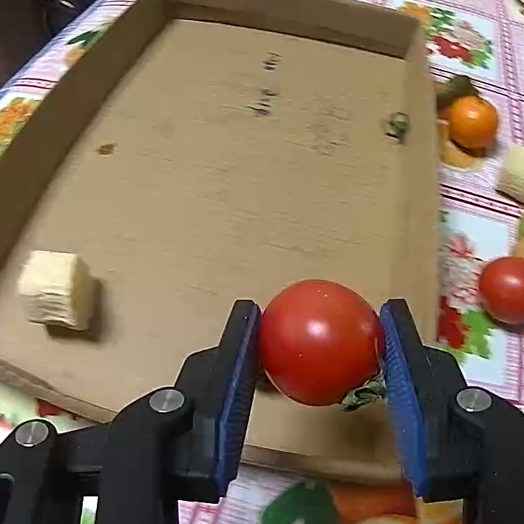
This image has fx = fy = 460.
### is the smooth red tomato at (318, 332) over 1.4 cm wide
yes

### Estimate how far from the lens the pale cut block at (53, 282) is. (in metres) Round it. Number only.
0.16

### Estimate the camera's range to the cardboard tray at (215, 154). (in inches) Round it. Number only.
10

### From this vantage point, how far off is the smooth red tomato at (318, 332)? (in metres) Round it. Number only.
0.11

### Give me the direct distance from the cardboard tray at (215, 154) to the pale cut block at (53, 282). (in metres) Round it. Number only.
0.12

